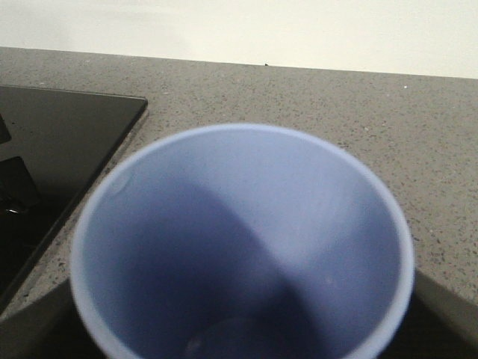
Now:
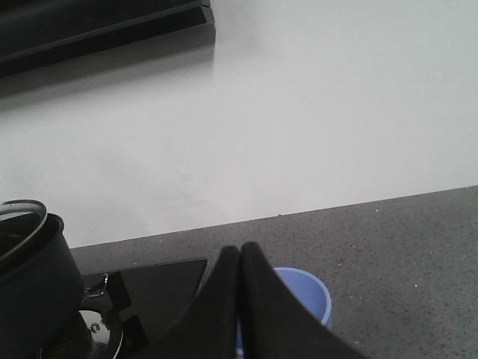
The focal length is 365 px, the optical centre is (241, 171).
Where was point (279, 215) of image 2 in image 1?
[266, 65]
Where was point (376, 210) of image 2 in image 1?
[405, 86]
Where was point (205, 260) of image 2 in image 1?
[144, 102]
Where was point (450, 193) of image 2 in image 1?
out of view
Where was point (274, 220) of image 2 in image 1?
[257, 69]
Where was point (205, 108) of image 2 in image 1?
out of view
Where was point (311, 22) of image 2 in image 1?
out of view
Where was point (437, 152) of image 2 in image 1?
out of view
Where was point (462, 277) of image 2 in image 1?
out of view
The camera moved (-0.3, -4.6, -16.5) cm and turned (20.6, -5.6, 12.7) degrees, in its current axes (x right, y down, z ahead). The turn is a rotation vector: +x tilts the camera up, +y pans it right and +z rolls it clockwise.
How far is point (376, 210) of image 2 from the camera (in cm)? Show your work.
Match in image 1: (405, 86)
Lens distortion: small
Corrected for the turn = (405, 86) rotated by (-20.6, 5.6, -12.7) degrees = (434, 179)
Shift in x = 434 − 376 = 58 px
Pixels from centre = 434 − 241 = 193 px
Depth = (focal length × move right − pixels from centre × move ahead) ÷ shift = (365 × (-0.3) − 193 × (-16.5)) ÷ 58 = (-109.5 − (-3184.5)) ÷ 58 = 3075 ÷ 58 = 53.0 cm
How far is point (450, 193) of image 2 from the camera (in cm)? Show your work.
Match in image 1: out of view, so can't triangulate
Depth ≈ 53.1 cm
